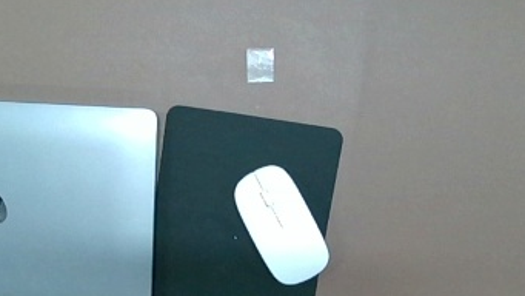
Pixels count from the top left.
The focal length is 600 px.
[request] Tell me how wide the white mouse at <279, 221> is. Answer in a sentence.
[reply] To grasp the white mouse at <279, 221>, the gripper must open about 5.6 centimeters.
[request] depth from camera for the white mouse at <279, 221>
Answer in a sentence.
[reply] Measured from the camera, the white mouse at <279, 221> is 52.9 centimeters away.
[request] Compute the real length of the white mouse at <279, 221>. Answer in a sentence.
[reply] The longest side of the white mouse at <279, 221> is approximately 11.0 centimeters.
